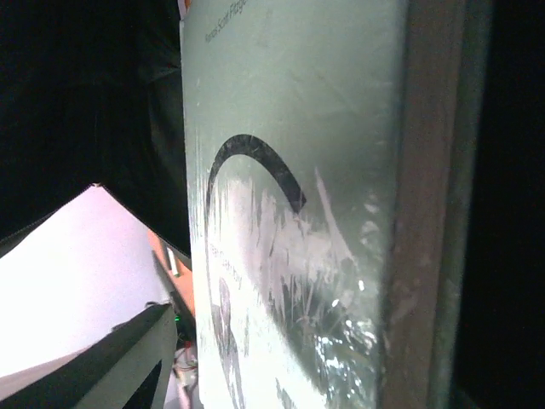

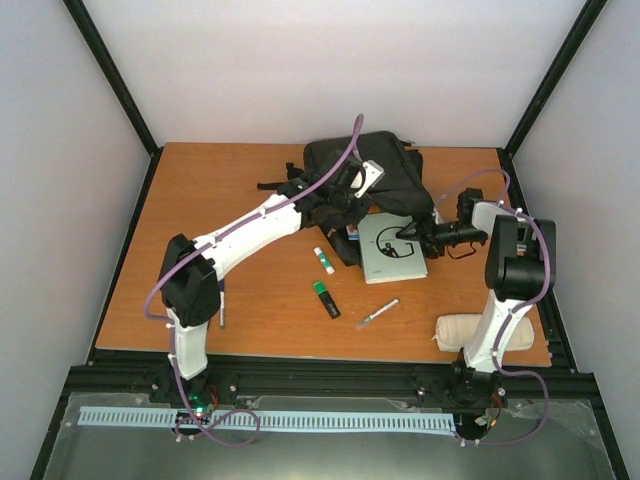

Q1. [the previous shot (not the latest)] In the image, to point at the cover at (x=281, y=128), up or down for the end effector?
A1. up

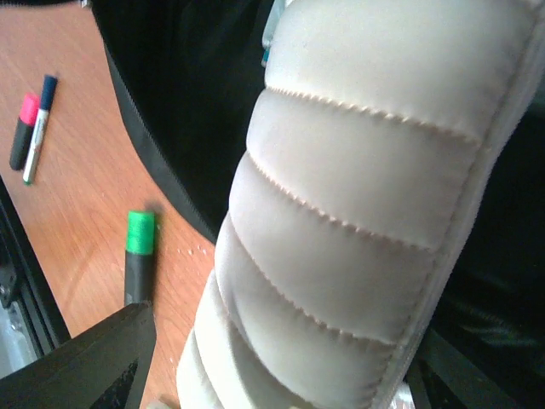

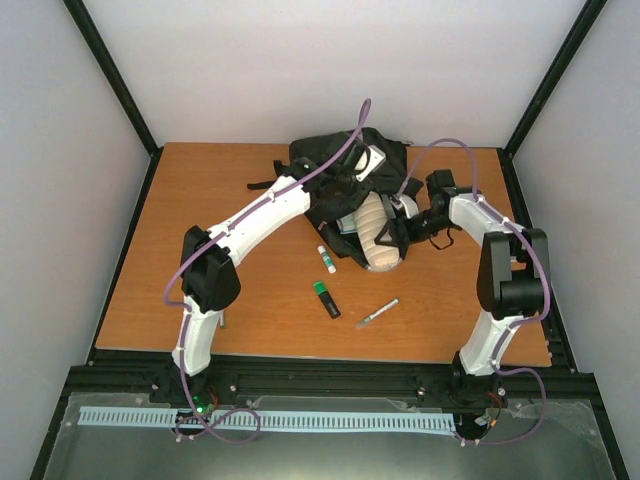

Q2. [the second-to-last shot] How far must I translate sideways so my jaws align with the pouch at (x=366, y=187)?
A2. 1.8cm right

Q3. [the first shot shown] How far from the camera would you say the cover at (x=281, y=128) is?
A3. 7.7cm

